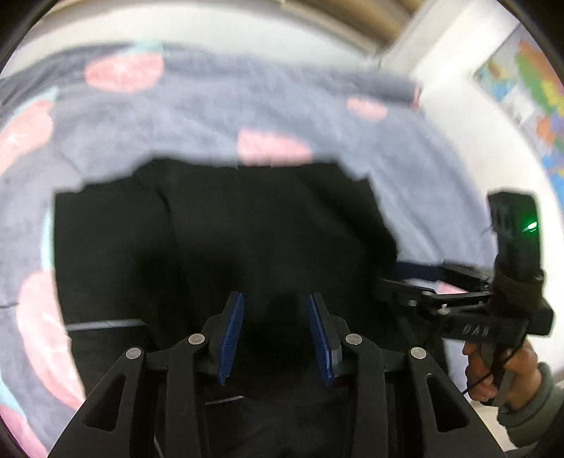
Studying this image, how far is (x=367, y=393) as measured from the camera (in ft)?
0.16

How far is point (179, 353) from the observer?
0.214 feet

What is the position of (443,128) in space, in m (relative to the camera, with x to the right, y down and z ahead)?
(0.674, -0.456, 0.602)

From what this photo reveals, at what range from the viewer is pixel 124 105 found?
10.51 inches

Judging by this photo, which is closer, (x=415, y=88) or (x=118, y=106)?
(x=118, y=106)

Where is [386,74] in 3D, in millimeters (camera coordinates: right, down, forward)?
(384, -589, 529)

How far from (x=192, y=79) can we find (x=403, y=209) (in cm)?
57.6

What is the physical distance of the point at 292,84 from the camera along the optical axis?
0.49 meters

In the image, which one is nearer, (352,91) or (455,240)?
(455,240)

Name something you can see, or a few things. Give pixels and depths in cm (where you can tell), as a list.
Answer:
- colourful poster [529, 88]
- black garment [219, 226]
- blue-grey blanket [212, 106]: 35.6 cm

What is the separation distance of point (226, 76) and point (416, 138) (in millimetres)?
523

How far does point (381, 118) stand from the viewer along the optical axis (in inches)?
20.29

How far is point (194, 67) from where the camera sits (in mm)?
375

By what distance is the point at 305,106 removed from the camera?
46.8cm

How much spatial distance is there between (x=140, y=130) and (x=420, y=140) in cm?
64.7

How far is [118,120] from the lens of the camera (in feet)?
0.82

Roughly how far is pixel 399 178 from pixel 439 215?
0.467 feet

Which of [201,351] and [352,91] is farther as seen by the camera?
[352,91]
